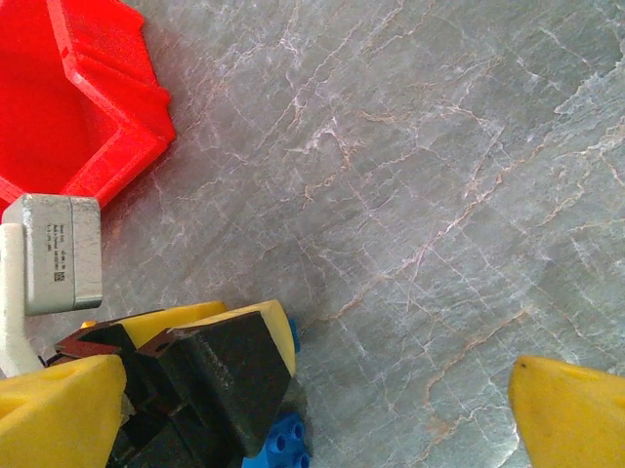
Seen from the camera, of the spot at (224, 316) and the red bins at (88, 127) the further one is the red bins at (88, 127).
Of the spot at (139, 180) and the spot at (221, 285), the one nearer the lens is the spot at (221, 285).
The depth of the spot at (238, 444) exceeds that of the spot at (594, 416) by 8.3 centimeters.
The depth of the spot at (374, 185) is 20.3 centimeters.
